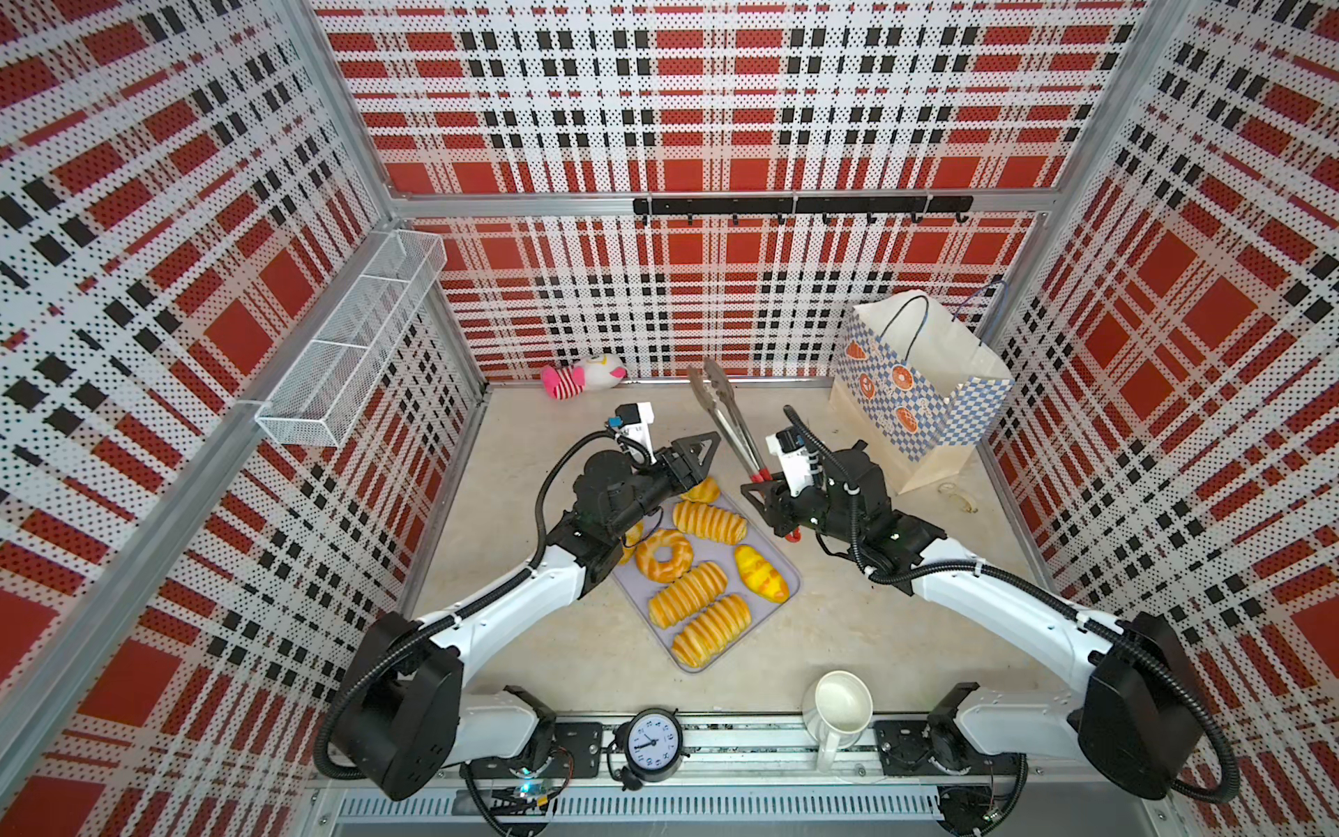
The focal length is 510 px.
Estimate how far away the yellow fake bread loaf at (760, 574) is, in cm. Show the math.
Edge pixels: (733, 548), (786, 601)
Physical span ≈ 12.7 cm
Span in the image = √((786 - 733)² + (601 - 548)²) = 75 px
Depth = focal length · physical span / span in the image = 510 · 12.7 / 75 = 86.4 cm
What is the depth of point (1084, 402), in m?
0.88
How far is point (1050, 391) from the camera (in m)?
0.97
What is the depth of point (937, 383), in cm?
85.2
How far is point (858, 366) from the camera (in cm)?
101.2
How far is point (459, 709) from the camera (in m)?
0.44
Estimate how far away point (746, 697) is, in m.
0.80
